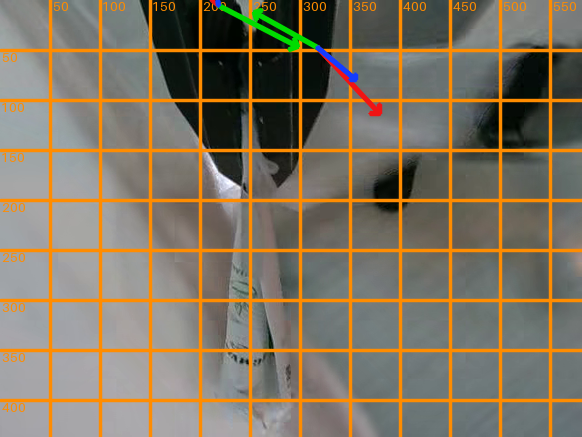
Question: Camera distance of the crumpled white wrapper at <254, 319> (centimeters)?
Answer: 11.4 cm

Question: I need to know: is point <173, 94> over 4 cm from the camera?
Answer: yes

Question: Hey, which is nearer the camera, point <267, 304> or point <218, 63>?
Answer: point <218, 63>

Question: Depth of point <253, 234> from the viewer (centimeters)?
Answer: 9.5 cm

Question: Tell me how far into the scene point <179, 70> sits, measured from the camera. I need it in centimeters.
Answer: 6.8 cm

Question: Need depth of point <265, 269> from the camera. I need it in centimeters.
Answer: 10.7 cm

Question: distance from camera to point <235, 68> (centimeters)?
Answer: 6.9 cm

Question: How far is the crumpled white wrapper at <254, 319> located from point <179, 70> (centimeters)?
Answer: 7.5 cm

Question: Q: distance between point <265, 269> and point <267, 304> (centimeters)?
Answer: 1.2 cm

